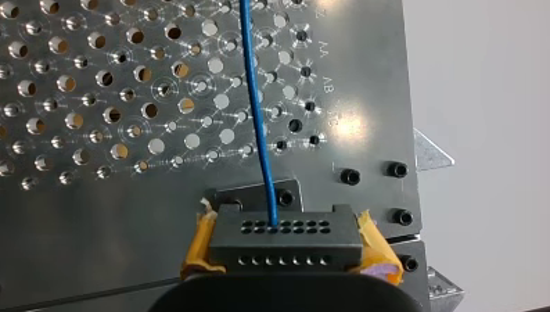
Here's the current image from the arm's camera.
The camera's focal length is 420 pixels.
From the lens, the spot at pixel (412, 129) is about 0.255 m away.
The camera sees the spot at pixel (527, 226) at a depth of 0.314 m.
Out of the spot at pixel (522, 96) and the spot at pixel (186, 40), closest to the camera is the spot at pixel (186, 40).
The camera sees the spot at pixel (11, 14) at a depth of 0.220 m.
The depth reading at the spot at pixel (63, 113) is 0.228 m.
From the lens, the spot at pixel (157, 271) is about 0.243 m away.
